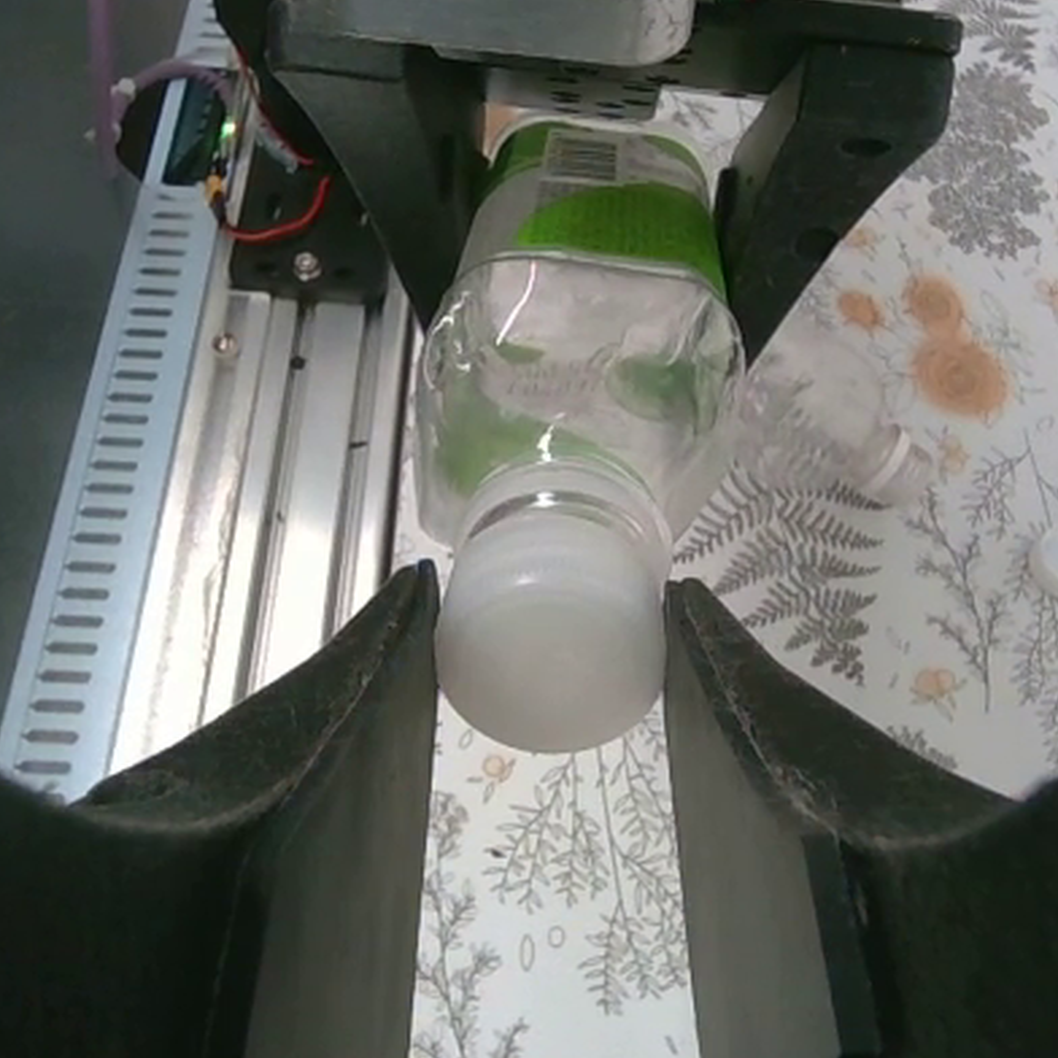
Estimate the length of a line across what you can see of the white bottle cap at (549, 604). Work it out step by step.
Physical size ≈ 3.6 cm
Edge pixels: (549, 503), (549, 751)
Size in pixels = 751 − 503 = 248 px
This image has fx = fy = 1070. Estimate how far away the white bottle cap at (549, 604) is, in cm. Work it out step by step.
Depth = focal length × physical size / size in pixels = 1070 × 3.6 / 248 = 15.5 cm
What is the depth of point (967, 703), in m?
0.423
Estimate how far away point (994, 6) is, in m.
0.630
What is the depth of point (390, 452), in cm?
45.0
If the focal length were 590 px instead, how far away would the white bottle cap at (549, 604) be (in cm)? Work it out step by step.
Depth = focal length × physical size / size in pixels = 590 × 3.6 / 248 = 8.6 cm
